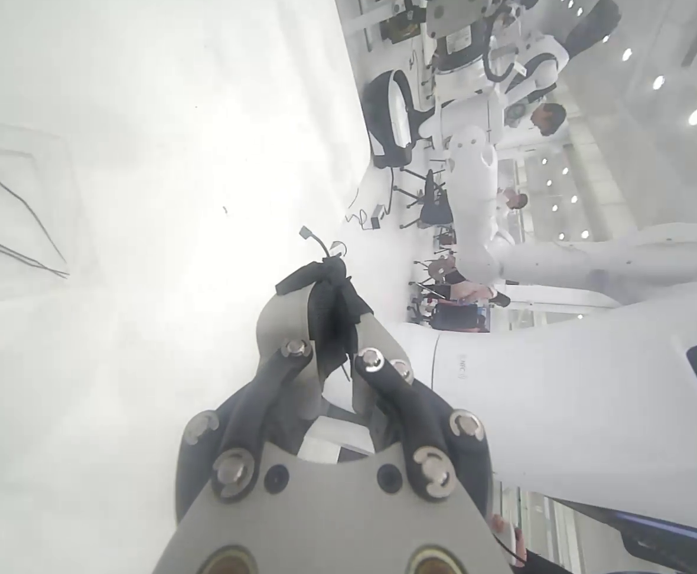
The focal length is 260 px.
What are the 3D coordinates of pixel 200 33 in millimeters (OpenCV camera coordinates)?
(-158, -268, 279)

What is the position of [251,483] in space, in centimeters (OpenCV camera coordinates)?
(-2.1, 4.3, 5.6)

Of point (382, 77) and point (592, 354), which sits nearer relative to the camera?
point (592, 354)

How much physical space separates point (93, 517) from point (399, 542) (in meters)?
0.299

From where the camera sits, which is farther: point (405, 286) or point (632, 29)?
point (632, 29)

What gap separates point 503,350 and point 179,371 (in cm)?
41.1

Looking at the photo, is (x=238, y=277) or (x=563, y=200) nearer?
(x=238, y=277)

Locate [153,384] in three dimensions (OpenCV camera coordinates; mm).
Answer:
(-185, 93, 242)

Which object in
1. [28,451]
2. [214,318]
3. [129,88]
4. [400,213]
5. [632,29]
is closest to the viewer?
[28,451]

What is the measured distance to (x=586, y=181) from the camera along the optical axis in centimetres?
472.8

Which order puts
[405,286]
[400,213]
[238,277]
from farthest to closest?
[405,286] > [400,213] > [238,277]

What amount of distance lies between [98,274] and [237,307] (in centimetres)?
14.4

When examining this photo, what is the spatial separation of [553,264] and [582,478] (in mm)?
375

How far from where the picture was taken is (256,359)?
1.187 ft

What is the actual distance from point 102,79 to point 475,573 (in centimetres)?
34.6

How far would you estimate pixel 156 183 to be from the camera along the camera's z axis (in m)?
0.242

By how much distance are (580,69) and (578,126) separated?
0.924 m

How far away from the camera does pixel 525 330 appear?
40.4cm

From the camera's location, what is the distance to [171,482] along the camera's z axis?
259mm

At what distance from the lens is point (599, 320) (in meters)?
0.354

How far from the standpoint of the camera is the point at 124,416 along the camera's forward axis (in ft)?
0.727

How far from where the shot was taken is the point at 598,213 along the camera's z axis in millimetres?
4447

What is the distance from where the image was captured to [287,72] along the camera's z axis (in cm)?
40.9
